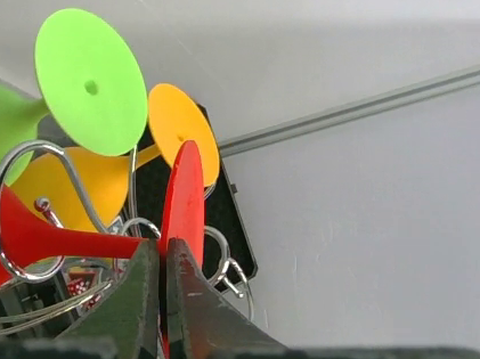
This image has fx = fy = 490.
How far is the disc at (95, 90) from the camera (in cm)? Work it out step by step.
Real size ≈ 7.3 cm
Opposite edges: (56, 12), (126, 151)
Size in pixels = √((126 - 56)² + (151 - 12)²) = 156 px
Distance from the camera = focal length × real size / size in pixels = 490 × 7.3 / 156 = 22.9 cm
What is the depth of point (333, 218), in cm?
96.0
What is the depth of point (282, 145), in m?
1.036
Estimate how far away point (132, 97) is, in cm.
26.2
